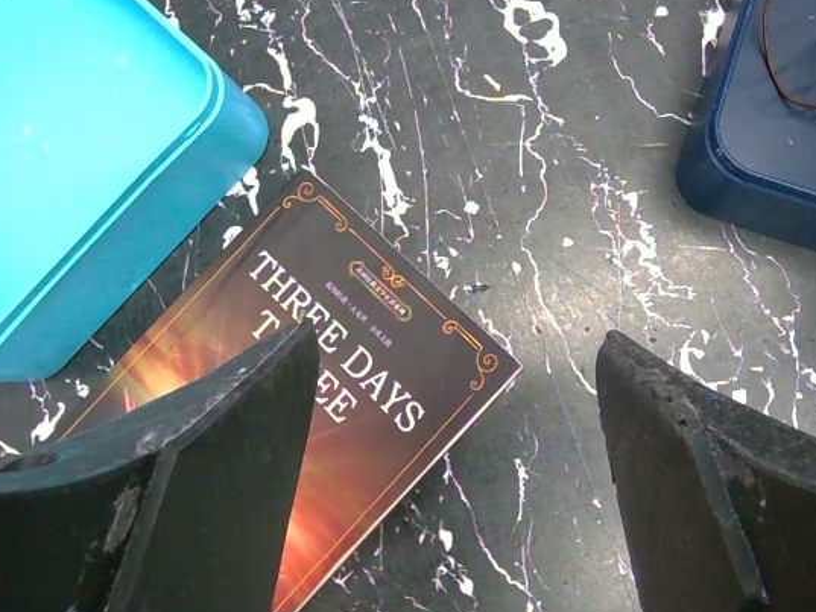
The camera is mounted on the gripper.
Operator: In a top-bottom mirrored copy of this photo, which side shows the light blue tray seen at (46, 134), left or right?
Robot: left
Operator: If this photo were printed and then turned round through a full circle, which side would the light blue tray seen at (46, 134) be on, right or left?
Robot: left
